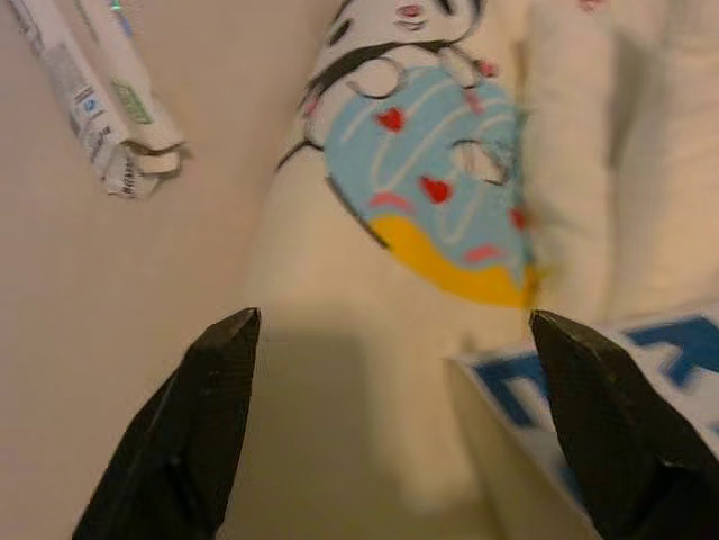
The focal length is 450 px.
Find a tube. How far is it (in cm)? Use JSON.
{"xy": [96, 101], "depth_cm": 18.6}
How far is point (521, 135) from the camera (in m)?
0.216
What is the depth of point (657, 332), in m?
0.161
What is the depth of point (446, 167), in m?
0.184
